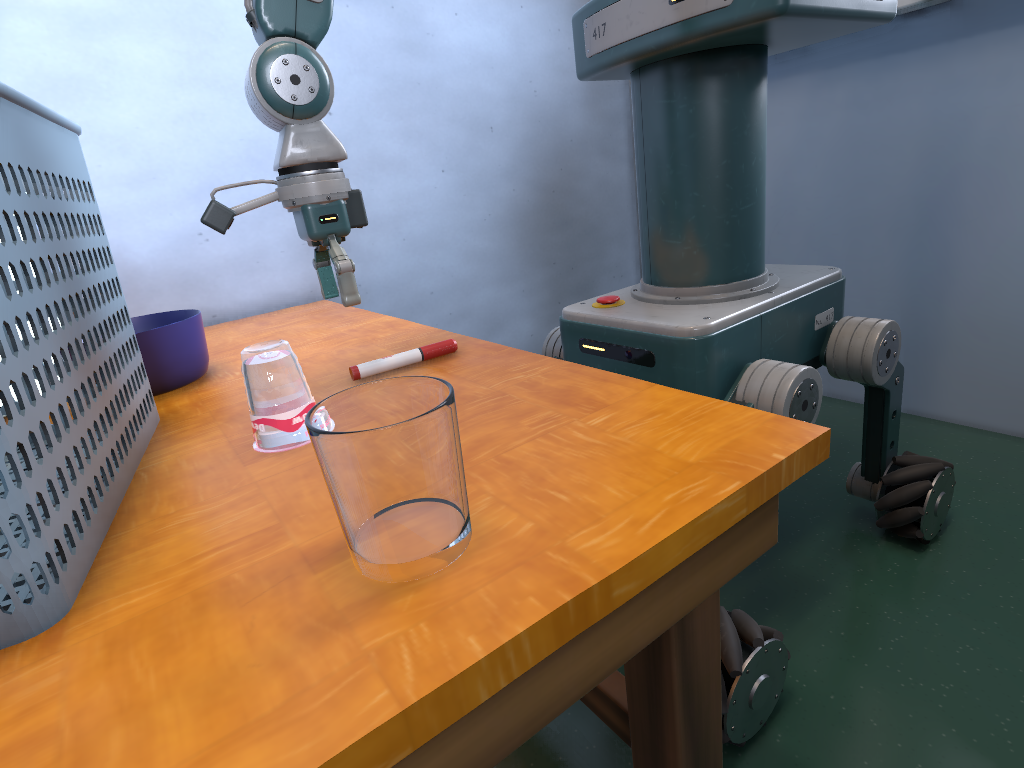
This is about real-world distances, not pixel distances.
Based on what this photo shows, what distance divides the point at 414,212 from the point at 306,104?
90.8 centimetres

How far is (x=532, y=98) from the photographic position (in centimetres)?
151.6

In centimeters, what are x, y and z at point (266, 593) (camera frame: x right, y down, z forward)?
(-13.5, 11.6, 31.1)

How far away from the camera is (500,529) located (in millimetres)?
338

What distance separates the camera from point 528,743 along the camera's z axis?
2.262ft

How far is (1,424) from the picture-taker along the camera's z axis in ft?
0.945

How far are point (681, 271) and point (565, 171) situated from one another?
3.241 feet

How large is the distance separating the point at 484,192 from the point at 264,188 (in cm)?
54.9

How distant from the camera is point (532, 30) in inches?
58.11

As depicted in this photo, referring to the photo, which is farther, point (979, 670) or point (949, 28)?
point (949, 28)

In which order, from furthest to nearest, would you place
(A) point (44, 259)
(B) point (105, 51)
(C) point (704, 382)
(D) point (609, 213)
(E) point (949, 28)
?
(D) point (609, 213)
(E) point (949, 28)
(B) point (105, 51)
(C) point (704, 382)
(A) point (44, 259)

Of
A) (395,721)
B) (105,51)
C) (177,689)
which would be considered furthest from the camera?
(105,51)

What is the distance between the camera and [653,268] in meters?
0.792

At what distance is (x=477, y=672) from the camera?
247 millimetres

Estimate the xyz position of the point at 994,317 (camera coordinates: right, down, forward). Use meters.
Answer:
(0.987, -0.136, 1.154)

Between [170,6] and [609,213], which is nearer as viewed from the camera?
[170,6]

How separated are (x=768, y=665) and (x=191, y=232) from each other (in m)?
1.219

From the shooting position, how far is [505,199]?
153.0 cm

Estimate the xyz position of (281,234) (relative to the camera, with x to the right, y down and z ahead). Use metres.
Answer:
(-0.500, -0.324, 1.222)

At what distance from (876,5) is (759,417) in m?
0.530

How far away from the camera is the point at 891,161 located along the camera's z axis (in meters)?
1.216

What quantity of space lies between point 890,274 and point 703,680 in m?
1.187

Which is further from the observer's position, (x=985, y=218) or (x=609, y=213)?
(x=609, y=213)
